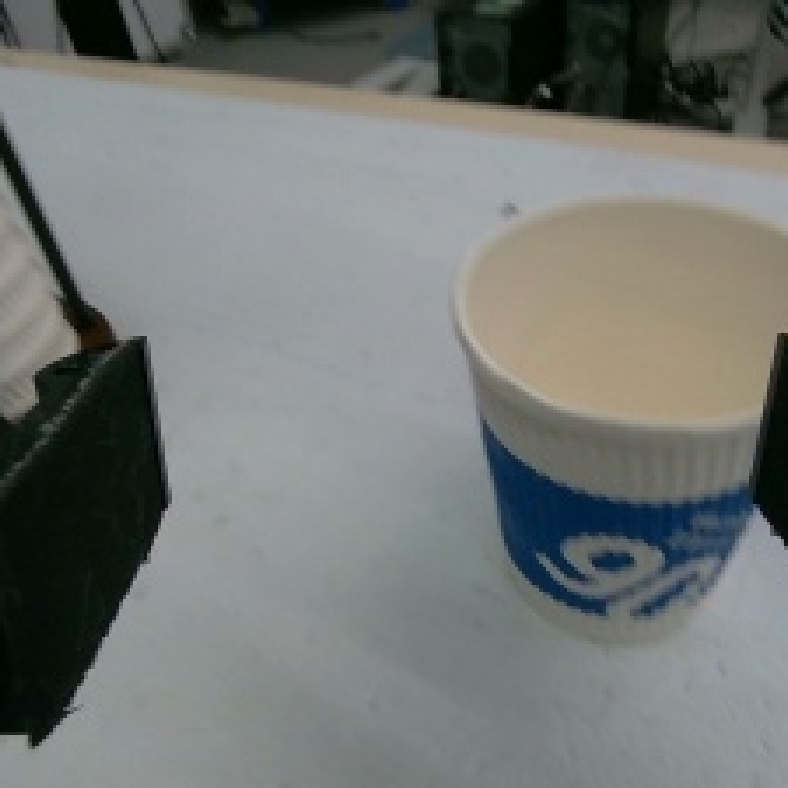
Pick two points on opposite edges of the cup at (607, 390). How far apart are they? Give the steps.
Real size ~ 10.0 cm
Edge pixels: (512, 566), (706, 209)
Apparent size = sqrt((706 - 512)**2 + (566 - 209)**2) = 406 px
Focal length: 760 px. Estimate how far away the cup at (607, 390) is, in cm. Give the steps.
Depth = focal length * real size / apparent size = 760 * 10.0 / 406 = 18.7 cm
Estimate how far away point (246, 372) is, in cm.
29.1
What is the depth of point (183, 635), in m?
0.210
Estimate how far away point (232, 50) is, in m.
2.583
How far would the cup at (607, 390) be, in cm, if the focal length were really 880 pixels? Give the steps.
Depth = focal length * real size / apparent size = 880 * 10.0 / 406 = 21.7 cm
